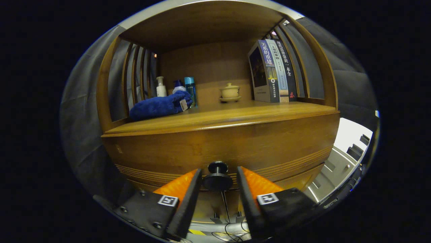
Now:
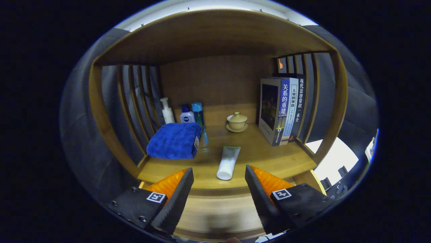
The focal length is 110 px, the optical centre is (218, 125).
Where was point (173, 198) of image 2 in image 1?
on the gripper
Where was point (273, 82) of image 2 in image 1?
[254, 46]
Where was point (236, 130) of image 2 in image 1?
[228, 98]
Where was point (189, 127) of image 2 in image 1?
[177, 93]
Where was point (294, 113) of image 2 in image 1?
[283, 66]
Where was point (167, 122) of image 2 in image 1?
[159, 96]
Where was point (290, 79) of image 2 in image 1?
[266, 40]
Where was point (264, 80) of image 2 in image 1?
[249, 52]
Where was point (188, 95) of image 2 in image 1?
[183, 75]
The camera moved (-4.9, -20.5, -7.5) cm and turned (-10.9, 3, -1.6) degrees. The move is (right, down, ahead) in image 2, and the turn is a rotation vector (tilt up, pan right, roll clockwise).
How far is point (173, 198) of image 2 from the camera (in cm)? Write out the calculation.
In image 1: it moves with the camera, so can't triangulate
Depth by eye: about 6.9 cm
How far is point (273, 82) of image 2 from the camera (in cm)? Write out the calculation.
In image 1: (254, 46)
Lens distortion: too large to triangulate
Depth by eye: about 29.1 cm
